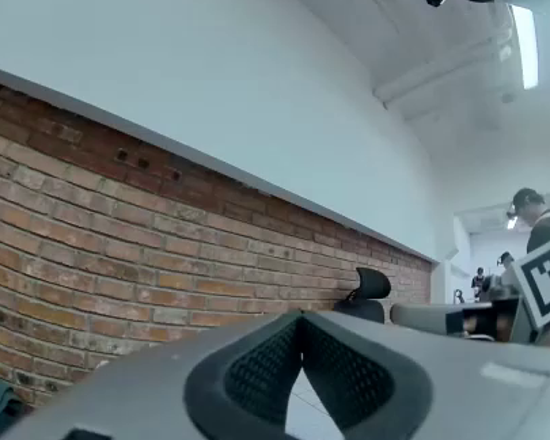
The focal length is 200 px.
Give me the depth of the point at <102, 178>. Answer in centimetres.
55 cm.
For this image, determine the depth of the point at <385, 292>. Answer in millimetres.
1067 mm.
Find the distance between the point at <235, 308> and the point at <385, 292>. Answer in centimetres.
85 cm.
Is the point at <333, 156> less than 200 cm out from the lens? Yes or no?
Yes.
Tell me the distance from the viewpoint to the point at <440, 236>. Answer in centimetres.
232 cm.
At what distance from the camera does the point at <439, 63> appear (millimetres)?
1163 mm.
